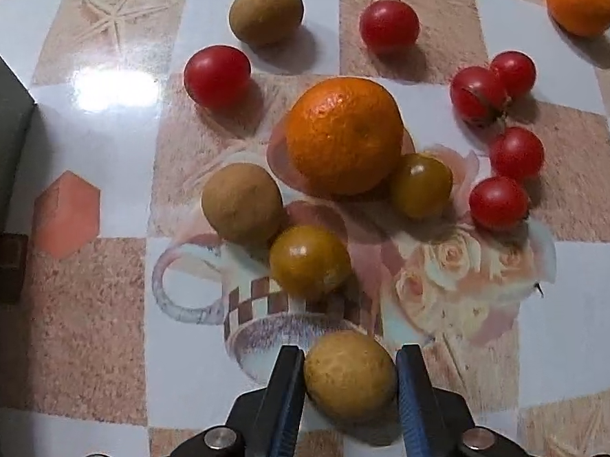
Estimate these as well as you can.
**Sweeping your gaze from the left side of the picture, which of the red cherry tomato located at (218, 72) or the orange located at (344, 128) would you notice earlier?
A. the orange
B. the red cherry tomato**
B. the red cherry tomato

**Sweeping the red cherry tomato located at (218, 72) farther from the orange located at (344, 128): fingers go on which side of the red cherry tomato located at (218, 72), left or right, in the camera view?
A. left
B. right**
B. right

